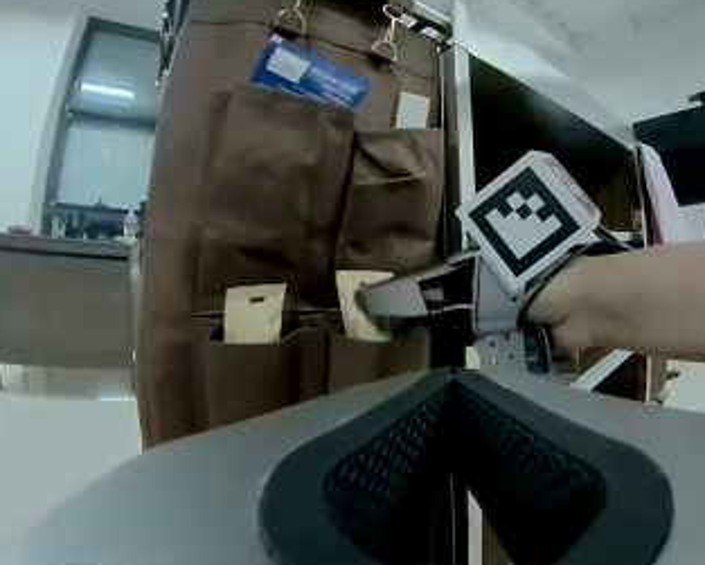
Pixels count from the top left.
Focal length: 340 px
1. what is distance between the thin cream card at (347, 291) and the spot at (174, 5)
~36.1 centimeters
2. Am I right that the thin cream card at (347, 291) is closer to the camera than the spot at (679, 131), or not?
yes
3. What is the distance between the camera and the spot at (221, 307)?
~28.4 centimeters
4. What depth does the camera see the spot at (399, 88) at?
~33.3 centimeters
